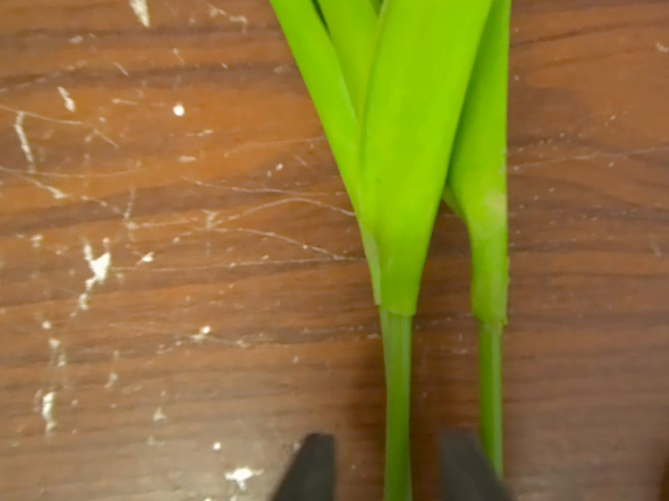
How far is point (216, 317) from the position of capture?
0.405 feet

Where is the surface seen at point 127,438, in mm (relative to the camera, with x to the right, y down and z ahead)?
(-55, 46, 126)

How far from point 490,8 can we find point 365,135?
0.04 meters

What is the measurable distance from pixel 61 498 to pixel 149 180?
83 millimetres

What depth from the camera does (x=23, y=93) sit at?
0.13 m

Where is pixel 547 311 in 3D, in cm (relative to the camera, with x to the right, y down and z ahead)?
(5.6, 1.5, 11.1)

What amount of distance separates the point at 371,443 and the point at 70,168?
0.364ft

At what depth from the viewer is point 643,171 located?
0.355ft

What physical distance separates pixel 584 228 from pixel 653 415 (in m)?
0.05

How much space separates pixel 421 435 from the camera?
11.5cm

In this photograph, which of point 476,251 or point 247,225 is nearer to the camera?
point 476,251

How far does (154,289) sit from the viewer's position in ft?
0.41

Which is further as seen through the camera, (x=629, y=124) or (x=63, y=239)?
(x=63, y=239)

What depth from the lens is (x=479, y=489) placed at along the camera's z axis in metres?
0.08

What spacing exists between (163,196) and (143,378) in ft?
0.15

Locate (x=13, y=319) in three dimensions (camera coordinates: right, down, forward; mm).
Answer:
(-89, 17, 132)

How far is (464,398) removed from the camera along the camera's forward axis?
0.372ft

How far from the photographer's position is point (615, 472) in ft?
0.35

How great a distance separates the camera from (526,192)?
0.11m
